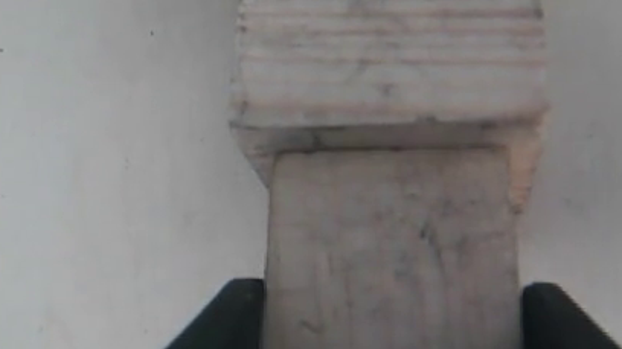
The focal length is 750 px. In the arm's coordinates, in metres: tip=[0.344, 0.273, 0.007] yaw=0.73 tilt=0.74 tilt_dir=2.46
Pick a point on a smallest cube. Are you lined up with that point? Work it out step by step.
Smallest cube: at (392, 272)
Spot straight below the gripper: (386, 327)
Error right in the picture: about 0.002 m
Error up in the picture: about 0.008 m
Picture right, in the arm's axes = (cos(yaw), sin(yaw)) = (cos(0.73), sin(0.73)) = (0.745, 0.667)
Picture up, in the arm's axes = (-sin(yaw), cos(yaw)) = (-0.667, 0.745)
Move = error right * picture right + error up * picture up = 0.002 * (0.745, 0.667) + 0.008 * (-0.667, 0.745) = (-0.004, 0.007) m
Goal = tip + move = (0.344, 0.273) + (-0.004, 0.007) = (0.340, 0.280) m
Distance to move = sqrt((-0.004)^2 + 0.007^2) = 0.008 m
Lined up (within 0.02 m)? 0.008 < 0.02, so yes
